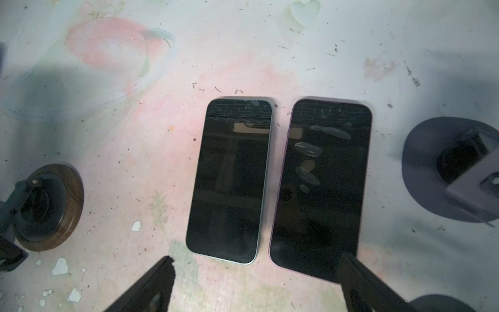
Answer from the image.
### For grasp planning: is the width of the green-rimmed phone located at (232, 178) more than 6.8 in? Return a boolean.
False

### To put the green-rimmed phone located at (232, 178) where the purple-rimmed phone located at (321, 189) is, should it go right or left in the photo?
Right.

